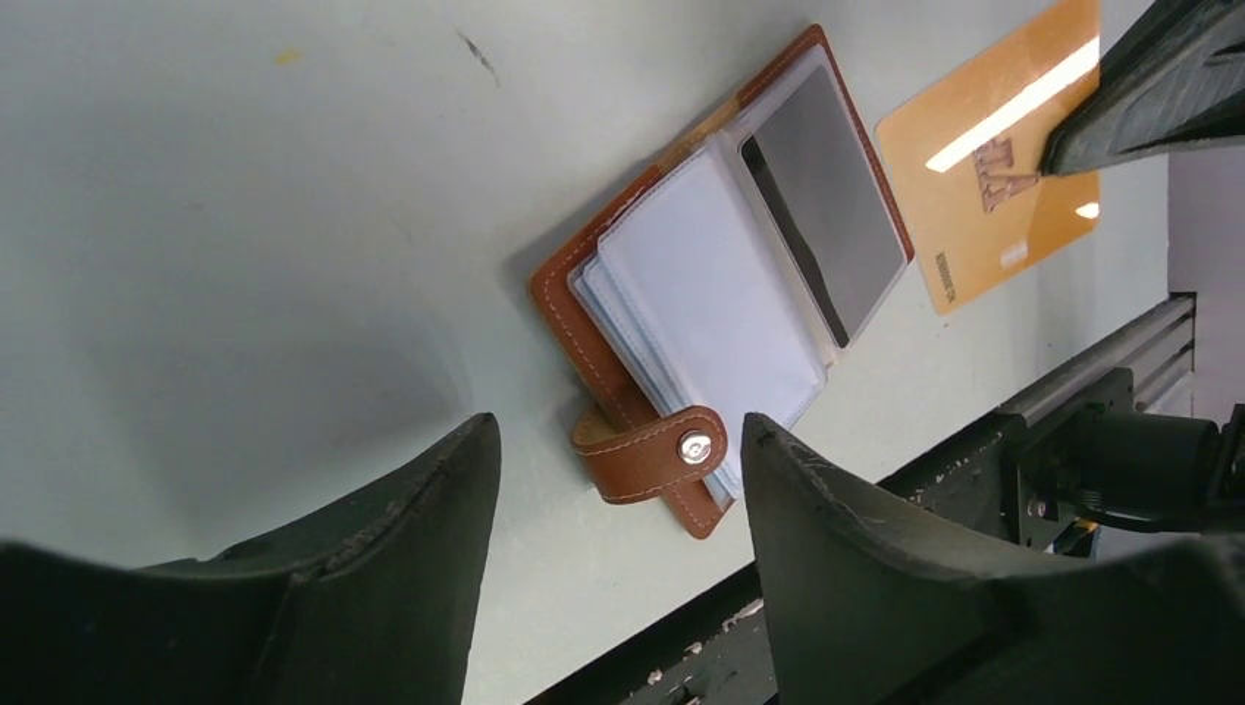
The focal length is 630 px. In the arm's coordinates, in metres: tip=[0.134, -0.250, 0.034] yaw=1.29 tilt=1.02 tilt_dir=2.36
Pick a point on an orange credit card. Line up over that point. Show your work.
Orange credit card: pixel (999, 160)
Spot straight below the gripper: (554, 417)
Offset right in the image ≈ 0.089 m
Offset up in the image ≈ 0.067 m
Image right, in the arm's axes = (cos(yaw), sin(yaw)) = (cos(1.29), sin(1.29)) = (0.277, 0.961)
Image up, in the arm's axes = (-sin(yaw), cos(yaw)) = (-0.961, 0.277)
Move = offset right × image right + offset up × image up = 0.089 × (0.277, 0.961) + 0.067 × (-0.961, 0.277) = (-0.040, 0.104) m
Target = tip + move = (0.134, -0.250) + (-0.040, 0.104) = (0.094, -0.146) m
Length of the move = √((-0.040)² + 0.104²) = 0.111 m
Lined up before moving (within 0.02 m)? 0.111 ≥ 0.02, so no
